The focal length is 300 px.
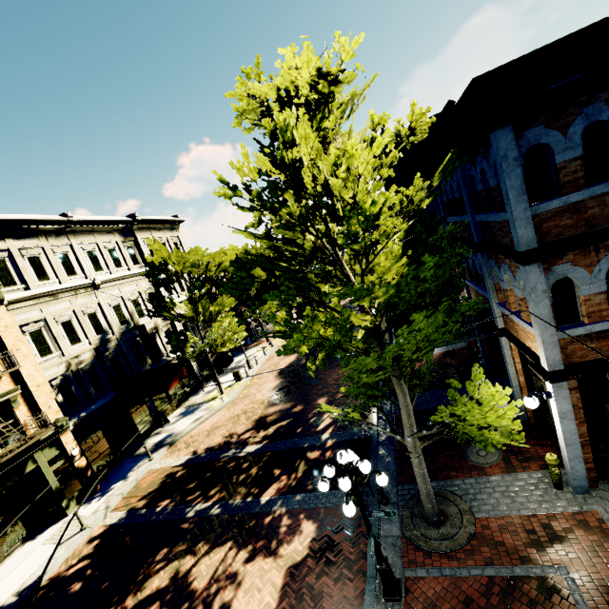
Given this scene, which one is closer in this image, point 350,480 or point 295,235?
point 350,480

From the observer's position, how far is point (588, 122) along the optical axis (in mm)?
5746

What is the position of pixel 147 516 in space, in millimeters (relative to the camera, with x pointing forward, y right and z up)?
(12375, -6400, -8604)

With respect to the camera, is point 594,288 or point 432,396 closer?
point 594,288

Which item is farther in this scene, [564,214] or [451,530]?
[451,530]

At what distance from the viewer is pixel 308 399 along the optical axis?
17.2 m

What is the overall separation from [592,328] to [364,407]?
18.3 feet

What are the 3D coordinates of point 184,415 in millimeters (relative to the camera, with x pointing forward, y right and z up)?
(20844, -8240, -7588)

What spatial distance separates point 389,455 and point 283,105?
14.6 meters

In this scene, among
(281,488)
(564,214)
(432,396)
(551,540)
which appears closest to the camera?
(564,214)

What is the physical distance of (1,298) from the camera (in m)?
13.6

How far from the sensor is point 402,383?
7.35 meters

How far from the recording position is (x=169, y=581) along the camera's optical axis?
916cm

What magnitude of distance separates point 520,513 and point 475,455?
208 cm

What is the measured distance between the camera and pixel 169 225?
26.8 metres

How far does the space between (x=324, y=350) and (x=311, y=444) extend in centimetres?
898

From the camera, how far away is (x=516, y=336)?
8836 mm

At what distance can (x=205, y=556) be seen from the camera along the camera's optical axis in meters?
9.59

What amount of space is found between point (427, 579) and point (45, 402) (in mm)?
16741

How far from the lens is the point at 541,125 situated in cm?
590

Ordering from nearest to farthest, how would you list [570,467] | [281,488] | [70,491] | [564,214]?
1. [564,214]
2. [570,467]
3. [281,488]
4. [70,491]

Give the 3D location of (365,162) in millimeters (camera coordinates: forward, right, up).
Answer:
(5035, 1015, 2352)

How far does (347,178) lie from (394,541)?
8932mm
